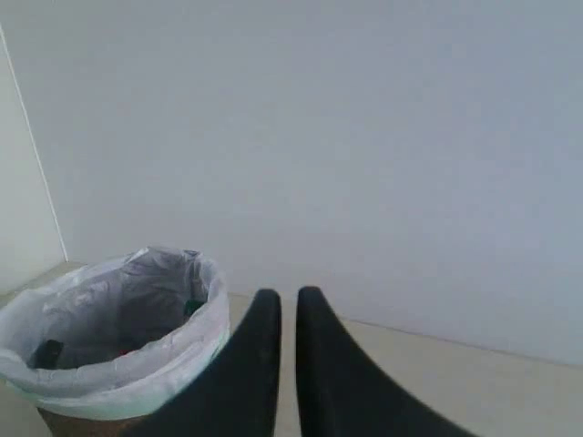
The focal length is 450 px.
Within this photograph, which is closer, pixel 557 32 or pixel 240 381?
pixel 240 381

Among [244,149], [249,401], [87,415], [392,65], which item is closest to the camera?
[249,401]

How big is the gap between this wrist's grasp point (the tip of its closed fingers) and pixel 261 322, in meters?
0.026

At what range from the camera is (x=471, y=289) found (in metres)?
0.723

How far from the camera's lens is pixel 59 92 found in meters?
0.910

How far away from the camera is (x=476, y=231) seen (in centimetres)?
67.8

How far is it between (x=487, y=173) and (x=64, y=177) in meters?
0.877

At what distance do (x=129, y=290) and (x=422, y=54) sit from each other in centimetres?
52.4

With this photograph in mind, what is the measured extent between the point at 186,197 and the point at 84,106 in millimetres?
270

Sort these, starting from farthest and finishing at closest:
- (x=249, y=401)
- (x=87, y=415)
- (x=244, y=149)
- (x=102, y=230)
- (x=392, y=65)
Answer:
(x=102, y=230) → (x=244, y=149) → (x=392, y=65) → (x=87, y=415) → (x=249, y=401)

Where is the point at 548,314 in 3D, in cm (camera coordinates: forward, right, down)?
(68.7, 39.2, 17.3)

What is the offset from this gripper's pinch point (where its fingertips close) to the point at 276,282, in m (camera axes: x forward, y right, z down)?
(0.772, -0.027, 0.132)

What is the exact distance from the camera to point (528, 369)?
0.709 meters

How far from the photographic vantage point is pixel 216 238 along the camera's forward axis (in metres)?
0.907

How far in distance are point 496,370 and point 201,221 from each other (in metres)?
0.583

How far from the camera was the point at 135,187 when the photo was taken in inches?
36.99

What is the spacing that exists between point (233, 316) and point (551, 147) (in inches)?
24.64

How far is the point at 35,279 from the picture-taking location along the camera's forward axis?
108.5cm

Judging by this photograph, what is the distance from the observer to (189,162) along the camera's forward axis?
2.786ft

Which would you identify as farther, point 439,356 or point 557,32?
point 439,356

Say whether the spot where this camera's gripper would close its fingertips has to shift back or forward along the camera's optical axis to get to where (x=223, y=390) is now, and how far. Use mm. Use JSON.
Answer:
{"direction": "back", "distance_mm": 48}

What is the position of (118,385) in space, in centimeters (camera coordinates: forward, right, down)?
(43.5, -16.5, 17.8)

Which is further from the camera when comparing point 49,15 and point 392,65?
point 49,15

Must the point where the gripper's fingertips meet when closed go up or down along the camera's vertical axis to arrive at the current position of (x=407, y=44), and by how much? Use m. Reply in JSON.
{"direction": "up", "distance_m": 0.242}

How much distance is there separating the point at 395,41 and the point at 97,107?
0.589 metres

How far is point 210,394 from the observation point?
71mm

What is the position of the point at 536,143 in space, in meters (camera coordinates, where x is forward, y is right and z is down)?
(0.594, 0.323, -0.075)
